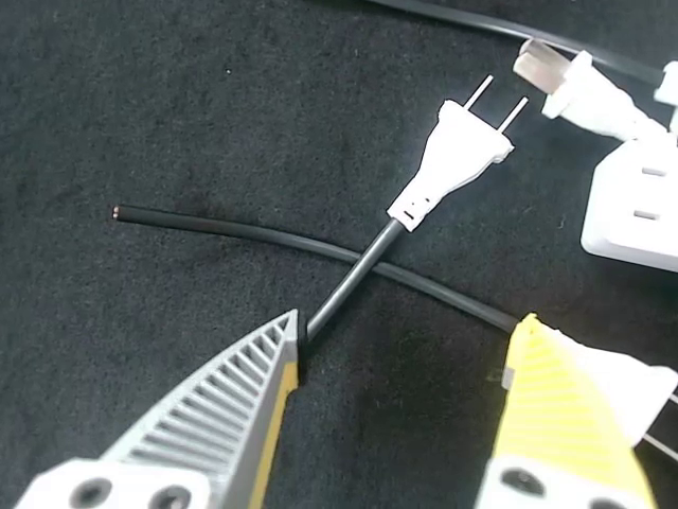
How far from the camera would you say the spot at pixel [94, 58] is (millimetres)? 175 millimetres.
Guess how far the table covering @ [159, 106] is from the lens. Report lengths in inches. 6.6 inches.
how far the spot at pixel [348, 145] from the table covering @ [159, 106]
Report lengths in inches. 2.7 inches.
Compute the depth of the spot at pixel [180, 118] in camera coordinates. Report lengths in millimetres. 167 millimetres.
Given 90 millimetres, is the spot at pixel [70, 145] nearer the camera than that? No.
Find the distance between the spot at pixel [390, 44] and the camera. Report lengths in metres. 0.159 metres.
